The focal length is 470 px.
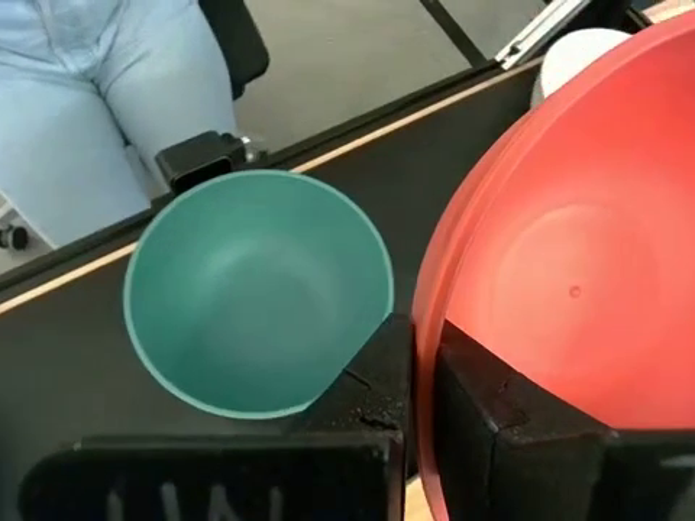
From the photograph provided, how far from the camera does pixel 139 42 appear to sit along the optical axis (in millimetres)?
633

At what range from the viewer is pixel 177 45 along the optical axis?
2.158 feet

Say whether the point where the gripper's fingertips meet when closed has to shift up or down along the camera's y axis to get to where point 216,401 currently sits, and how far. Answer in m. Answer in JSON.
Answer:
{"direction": "down", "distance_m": 0.057}

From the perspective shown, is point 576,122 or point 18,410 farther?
point 18,410

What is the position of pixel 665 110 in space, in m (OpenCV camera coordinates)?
(0.078, -0.037, 0.111)

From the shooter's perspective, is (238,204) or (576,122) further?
(238,204)

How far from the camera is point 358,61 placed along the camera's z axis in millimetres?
1539

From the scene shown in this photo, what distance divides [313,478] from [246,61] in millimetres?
857

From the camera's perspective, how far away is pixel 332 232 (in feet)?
1.057

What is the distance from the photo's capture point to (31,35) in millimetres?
565

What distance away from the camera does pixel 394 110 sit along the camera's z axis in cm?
42.6

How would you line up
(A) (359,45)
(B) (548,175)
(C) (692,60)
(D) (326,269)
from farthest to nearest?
(A) (359,45), (D) (326,269), (B) (548,175), (C) (692,60)

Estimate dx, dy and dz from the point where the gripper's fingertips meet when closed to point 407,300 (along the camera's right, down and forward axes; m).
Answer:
(0.028, 0.012, 0.247)

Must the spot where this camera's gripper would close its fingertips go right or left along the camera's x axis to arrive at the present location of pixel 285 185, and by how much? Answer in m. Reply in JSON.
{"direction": "left", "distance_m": 0.057}

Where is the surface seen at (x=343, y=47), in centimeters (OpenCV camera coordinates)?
(-1.0, -70.5, 156.0)

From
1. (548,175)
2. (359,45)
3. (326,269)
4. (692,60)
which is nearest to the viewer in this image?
(692,60)

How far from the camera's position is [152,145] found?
2.299ft

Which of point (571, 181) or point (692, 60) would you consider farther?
point (571, 181)

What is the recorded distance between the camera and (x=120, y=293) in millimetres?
339

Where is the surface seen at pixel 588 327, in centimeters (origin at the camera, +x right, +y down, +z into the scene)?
(7.4, 2.1, 14.1)

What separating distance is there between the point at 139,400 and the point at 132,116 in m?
0.495

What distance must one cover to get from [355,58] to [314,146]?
1.273m

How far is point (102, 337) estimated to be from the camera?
1.068 ft

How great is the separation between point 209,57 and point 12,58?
235 millimetres

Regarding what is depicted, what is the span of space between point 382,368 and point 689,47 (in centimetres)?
9.2

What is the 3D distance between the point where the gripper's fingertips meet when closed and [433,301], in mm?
24

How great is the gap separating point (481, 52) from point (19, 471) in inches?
66.72
